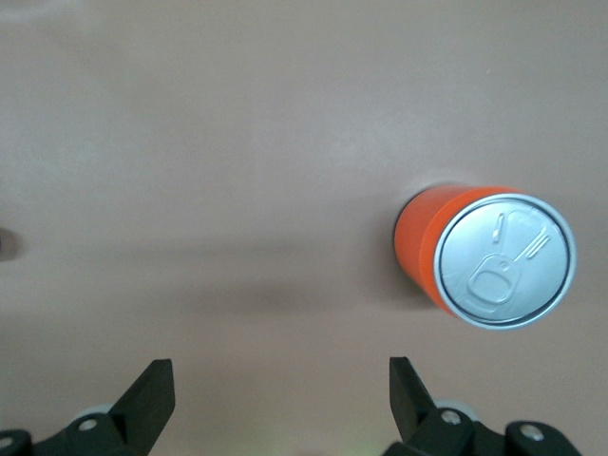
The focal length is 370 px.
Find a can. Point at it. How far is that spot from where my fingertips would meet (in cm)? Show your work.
Where the fingertips would meet: at (282, 363), depth ≈ 16.4 cm
Can: at (488, 251), depth ≈ 43.6 cm
Ahead = object depth - fingertip depth = 43.6 - 16.4 = 27.2 cm
Right of the fingertips ≈ 22.8 cm
Down from the fingertips ≈ -3.4 cm
Total distance = √(ahead² + right² + down²) = √(27.2² + 22.8² + (-3.4)²) = 35.7 cm
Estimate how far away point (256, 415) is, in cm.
70.8
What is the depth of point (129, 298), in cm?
68.9
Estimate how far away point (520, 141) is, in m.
0.613
